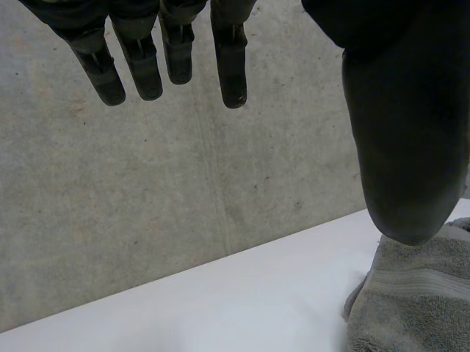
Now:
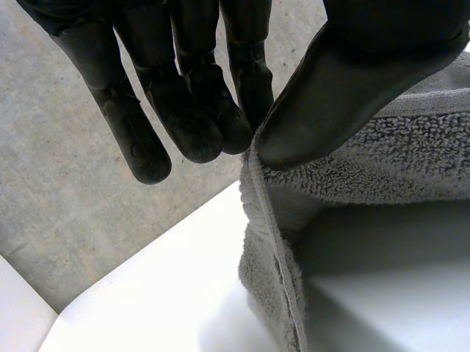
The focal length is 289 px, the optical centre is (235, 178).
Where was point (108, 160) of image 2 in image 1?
[68, 224]
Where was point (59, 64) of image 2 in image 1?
[59, 130]
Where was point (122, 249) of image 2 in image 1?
[47, 305]
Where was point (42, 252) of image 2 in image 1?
out of view
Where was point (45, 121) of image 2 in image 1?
[25, 174]
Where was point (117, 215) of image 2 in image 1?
[56, 273]
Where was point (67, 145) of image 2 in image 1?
[36, 200]
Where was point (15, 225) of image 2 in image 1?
out of view
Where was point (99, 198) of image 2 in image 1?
[45, 254]
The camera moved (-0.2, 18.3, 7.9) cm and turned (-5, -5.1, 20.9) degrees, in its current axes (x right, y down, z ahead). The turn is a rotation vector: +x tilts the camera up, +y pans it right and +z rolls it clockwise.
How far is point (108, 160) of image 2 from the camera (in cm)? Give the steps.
In image 1: (68, 224)
Lens distortion: small
Corrected for the turn = (68, 224) rotated by (5, 5.1, -20.9) degrees = (124, 246)
Shift in y = 246 - 160 = 86 px
Pixels from centre = 246 - 178 = 68 px
Depth = (focal length * move down - pixels from centre * move ahead) / shift = (289 * 18.3 - 68 * 7.9) / 86 = (5288.7 - 537.2) / 86 = 4751.5 / 86 = 55.2 cm
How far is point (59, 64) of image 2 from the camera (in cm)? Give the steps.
In image 1: (59, 130)
Lens distortion: small
Corrected for the turn = (59, 130) rotated by (5, 5.1, -20.9) degrees = (81, 167)
Shift in y = 167 - 64 = 103 px
Pixels from centre = 167 - 178 = -11 px
Depth = (focal length * move down - pixels from centre * move ahead) / shift = (289 * 18.3 - (-11) * 7.9) / 103 = (5288.7 - (-86.9)) / 103 = 5375.6 / 103 = 52.2 cm
